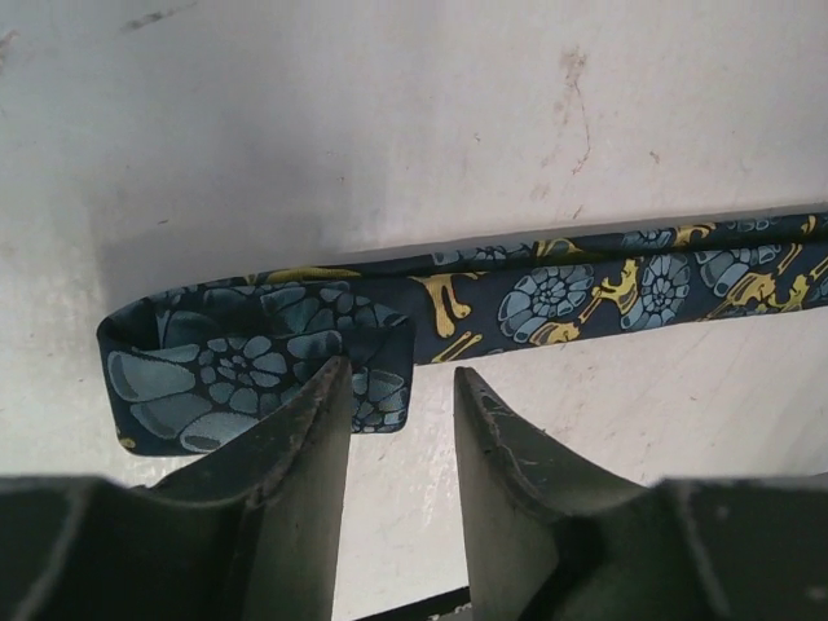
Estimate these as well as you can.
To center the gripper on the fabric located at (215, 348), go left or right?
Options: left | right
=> left
